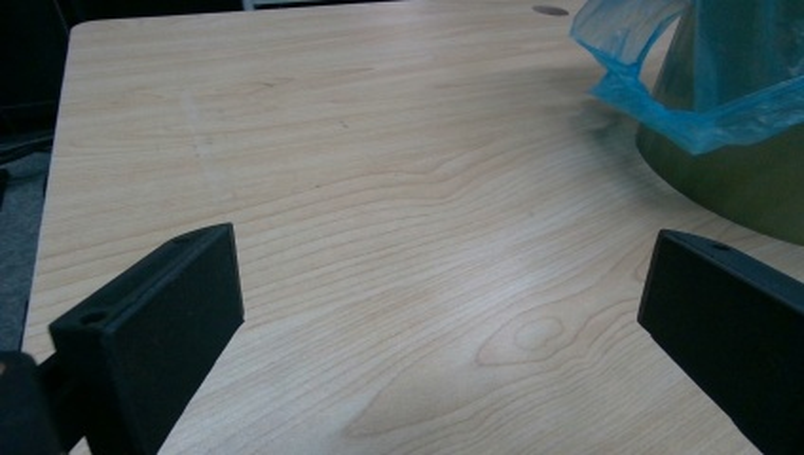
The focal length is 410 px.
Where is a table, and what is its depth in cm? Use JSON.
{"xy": [380, 190], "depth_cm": 24.0}
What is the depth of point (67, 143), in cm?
25.5
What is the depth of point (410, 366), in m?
0.16
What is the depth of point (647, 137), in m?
0.28
